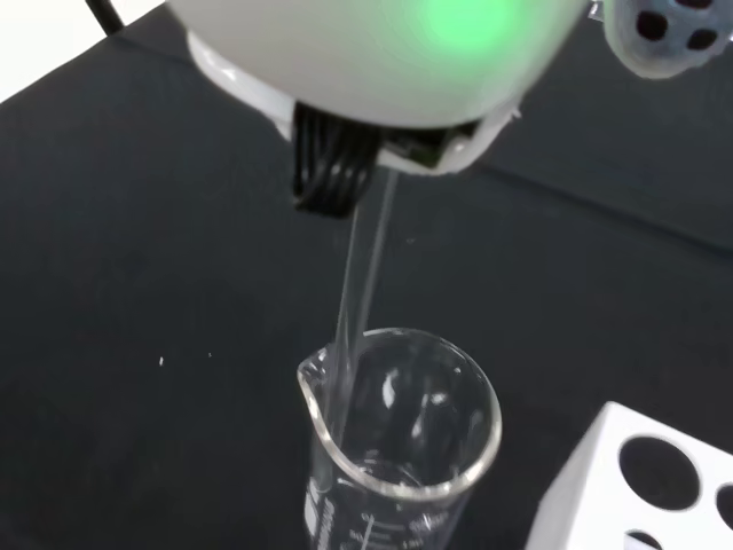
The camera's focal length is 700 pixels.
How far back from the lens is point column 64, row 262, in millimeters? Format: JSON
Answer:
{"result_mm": 402}
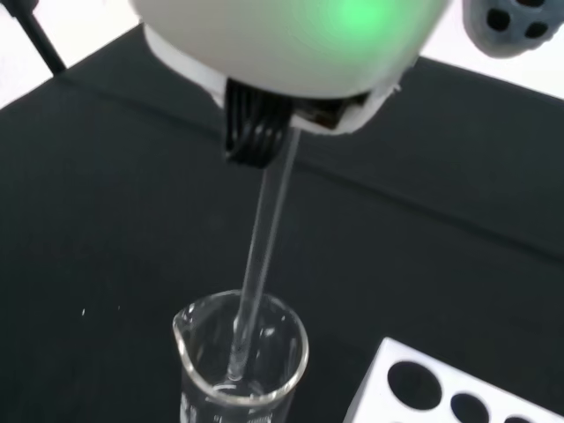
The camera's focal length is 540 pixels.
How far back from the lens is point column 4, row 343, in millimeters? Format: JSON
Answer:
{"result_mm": 369}
